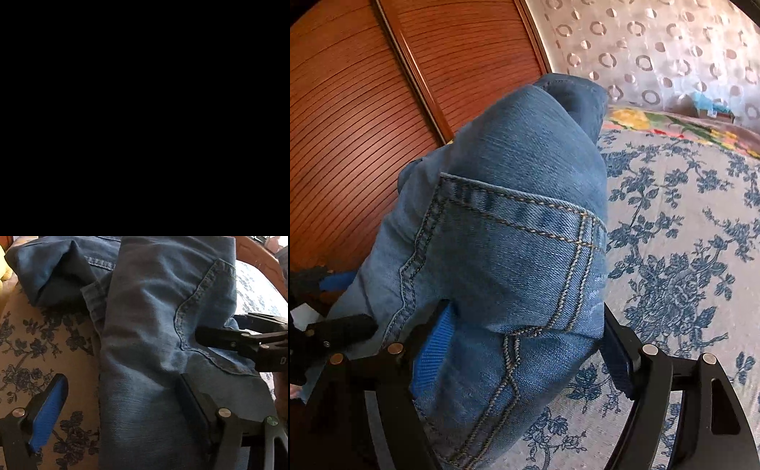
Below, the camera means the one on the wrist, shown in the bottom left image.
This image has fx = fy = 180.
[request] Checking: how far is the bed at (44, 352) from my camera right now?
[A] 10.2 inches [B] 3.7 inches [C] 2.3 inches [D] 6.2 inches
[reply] [D] 6.2 inches
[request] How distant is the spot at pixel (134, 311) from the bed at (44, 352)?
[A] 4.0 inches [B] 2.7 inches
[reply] [A] 4.0 inches
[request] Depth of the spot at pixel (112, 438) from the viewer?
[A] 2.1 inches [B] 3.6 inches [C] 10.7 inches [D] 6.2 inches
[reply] [B] 3.6 inches
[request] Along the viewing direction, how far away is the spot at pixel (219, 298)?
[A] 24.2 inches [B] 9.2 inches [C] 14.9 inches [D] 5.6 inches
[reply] [D] 5.6 inches
